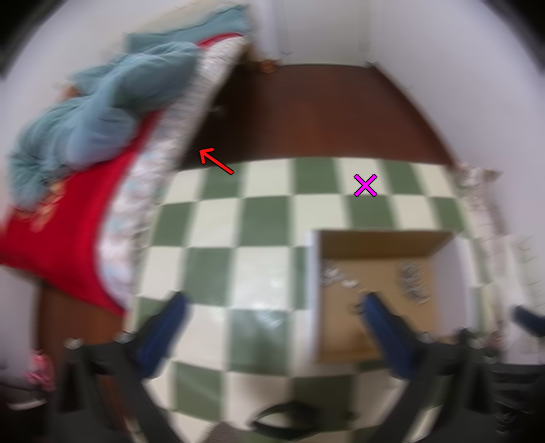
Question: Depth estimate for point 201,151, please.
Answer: 1.053 m

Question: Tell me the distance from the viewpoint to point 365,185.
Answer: 0.293 m

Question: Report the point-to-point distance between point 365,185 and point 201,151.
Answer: 1.007 m

